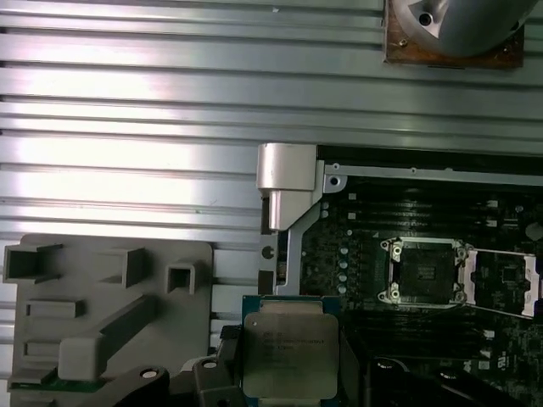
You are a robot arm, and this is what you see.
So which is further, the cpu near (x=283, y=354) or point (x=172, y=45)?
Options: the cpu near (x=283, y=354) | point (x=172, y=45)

point (x=172, y=45)

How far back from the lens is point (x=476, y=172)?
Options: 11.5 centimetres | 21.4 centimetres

21.4 centimetres

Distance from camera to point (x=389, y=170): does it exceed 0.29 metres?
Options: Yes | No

No

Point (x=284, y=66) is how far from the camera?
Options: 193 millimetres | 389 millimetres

389 millimetres

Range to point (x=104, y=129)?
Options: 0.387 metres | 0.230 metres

0.387 metres

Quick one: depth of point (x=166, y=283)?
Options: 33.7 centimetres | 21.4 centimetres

33.7 centimetres

